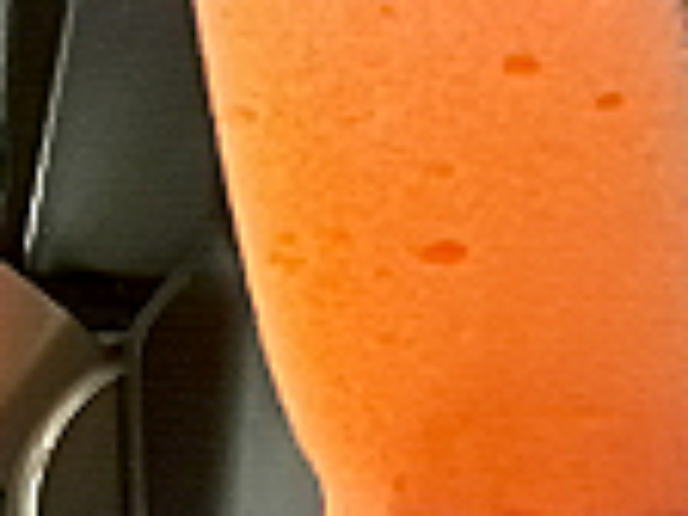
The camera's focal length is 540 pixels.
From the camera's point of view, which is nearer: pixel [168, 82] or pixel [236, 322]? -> pixel [236, 322]
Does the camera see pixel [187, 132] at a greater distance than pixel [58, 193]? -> no
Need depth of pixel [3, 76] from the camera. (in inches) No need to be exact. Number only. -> 15
